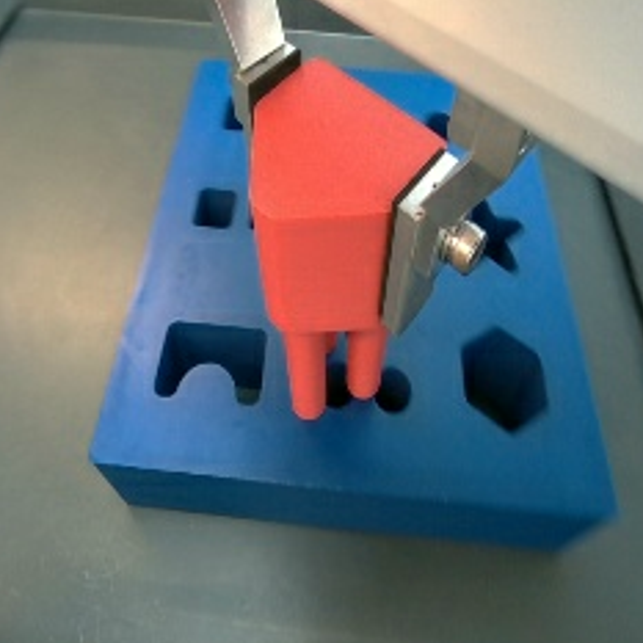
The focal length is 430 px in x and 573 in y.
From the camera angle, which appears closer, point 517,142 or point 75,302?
point 517,142

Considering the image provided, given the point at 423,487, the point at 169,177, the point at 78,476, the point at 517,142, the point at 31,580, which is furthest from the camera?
the point at 169,177

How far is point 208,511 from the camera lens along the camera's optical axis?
219mm

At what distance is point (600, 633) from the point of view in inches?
8.05

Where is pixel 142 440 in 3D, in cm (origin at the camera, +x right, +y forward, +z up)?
(-7.9, 18.7, -3.9)

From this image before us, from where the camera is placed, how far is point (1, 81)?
37.2cm

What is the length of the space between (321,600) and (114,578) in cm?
10.2

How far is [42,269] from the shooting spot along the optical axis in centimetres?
28.7

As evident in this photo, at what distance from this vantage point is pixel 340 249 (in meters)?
0.117

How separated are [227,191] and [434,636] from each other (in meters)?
0.208

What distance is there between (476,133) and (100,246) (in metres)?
0.273

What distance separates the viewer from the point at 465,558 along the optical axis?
217 mm

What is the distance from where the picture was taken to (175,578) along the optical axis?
20.9 cm

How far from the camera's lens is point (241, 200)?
0.819 ft

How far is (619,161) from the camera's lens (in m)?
0.064

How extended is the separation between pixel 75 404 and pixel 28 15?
346 millimetres

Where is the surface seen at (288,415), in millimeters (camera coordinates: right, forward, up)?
(-15, 194, -32)

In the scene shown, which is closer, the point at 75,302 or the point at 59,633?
the point at 59,633

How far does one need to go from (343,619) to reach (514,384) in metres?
0.126

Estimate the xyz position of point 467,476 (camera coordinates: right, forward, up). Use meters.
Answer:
(0.063, 0.185, -0.050)

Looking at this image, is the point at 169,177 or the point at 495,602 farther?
the point at 169,177

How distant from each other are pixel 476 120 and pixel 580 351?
154 mm

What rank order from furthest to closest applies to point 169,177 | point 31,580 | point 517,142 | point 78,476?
point 169,177 > point 78,476 > point 31,580 > point 517,142
